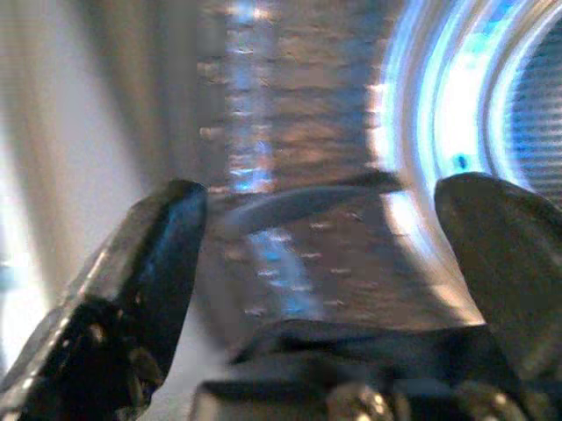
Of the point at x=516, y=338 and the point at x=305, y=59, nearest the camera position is the point at x=516, y=338.
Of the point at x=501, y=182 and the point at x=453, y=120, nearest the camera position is the point at x=501, y=182.
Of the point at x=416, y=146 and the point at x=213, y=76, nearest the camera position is the point at x=213, y=76.
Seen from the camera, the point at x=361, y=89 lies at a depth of 46.7 cm.
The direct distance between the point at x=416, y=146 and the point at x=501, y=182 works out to 44.0 cm.
